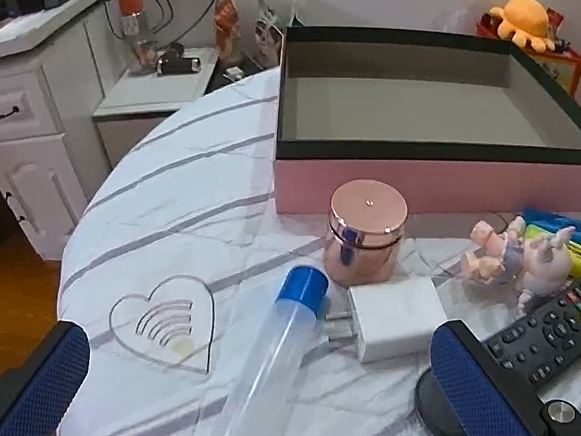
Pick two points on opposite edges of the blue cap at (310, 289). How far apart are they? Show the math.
Actual span ≈ 2.3 cm
Endpoints: (285, 280), (325, 295)
Span in pixels = √((325 − 285)² + (295 − 280)²) = 43 px
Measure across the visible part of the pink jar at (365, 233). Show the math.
Actual span ≈ 4.0 cm
Endpoints: (330, 229), (401, 238)
Span in pixels = √((401 − 330)² + (238 − 229)²) = 72 px
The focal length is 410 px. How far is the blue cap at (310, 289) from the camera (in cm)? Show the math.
Depth = focal length × actual span / span in pixels = 410 × 2.3 / 43 = 21.9 cm
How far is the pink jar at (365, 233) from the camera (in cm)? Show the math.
Depth = focal length × actual span / span in pixels = 410 × 4.0 / 72 = 22.8 cm
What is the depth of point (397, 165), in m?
0.26
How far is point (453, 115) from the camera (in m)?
0.38
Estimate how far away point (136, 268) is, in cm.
26.0
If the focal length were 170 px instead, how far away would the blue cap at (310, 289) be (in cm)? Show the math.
Depth = focal length × actual span / span in pixels = 170 × 2.3 / 43 = 9.1 cm
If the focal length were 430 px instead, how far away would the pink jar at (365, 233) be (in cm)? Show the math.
Depth = focal length × actual span / span in pixels = 430 × 4.0 / 72 = 23.9 cm
